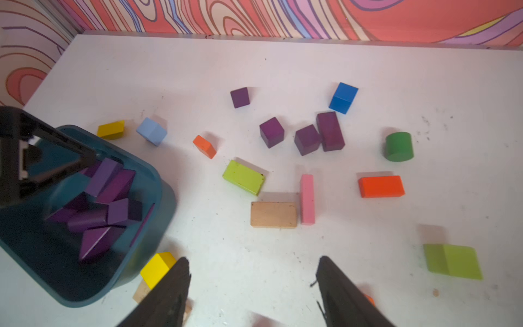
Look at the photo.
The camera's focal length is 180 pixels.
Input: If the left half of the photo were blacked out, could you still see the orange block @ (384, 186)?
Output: Yes
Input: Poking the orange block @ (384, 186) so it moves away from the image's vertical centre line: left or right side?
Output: Left
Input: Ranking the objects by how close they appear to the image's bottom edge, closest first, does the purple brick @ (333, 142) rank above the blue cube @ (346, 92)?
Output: Yes
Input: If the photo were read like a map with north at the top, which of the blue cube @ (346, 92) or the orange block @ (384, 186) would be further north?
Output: The blue cube
